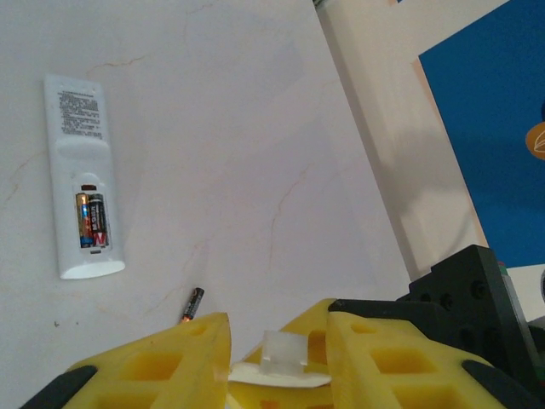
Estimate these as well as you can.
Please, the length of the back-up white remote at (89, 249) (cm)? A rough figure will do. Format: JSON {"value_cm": 18}
